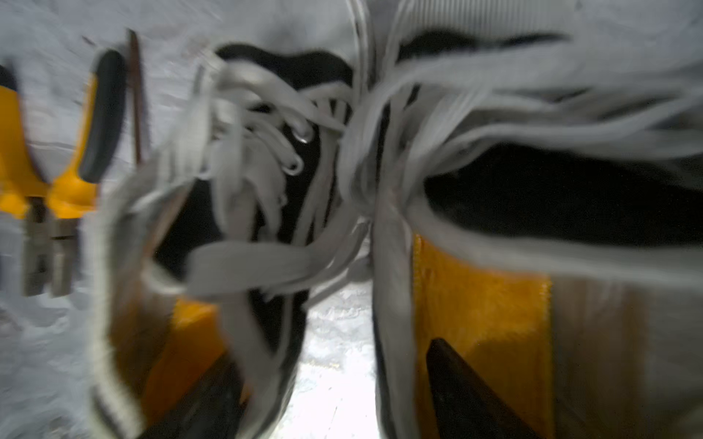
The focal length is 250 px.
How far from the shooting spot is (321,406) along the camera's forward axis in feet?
0.506

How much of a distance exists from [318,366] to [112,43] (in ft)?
0.837

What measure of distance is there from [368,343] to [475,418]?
9.1 centimetres

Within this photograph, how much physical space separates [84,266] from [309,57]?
209 mm

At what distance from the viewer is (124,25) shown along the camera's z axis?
6.93 inches

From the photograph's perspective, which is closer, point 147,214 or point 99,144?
point 147,214

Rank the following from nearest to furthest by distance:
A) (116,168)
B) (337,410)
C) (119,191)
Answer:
(119,191)
(337,410)
(116,168)

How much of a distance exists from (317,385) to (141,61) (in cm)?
23.7

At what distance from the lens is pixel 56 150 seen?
182mm

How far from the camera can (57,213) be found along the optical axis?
0.161 m

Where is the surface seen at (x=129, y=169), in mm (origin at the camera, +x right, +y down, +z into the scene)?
(-148, -29, 172)

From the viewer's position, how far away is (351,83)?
0.112 m

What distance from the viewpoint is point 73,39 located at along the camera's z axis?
181 mm

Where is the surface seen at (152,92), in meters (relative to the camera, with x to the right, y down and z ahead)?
(-0.131, -0.080, 0.171)

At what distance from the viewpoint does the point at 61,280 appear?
169mm

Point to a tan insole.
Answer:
(483, 315)

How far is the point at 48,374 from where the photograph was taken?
180mm

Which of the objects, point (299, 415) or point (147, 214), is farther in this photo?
point (299, 415)
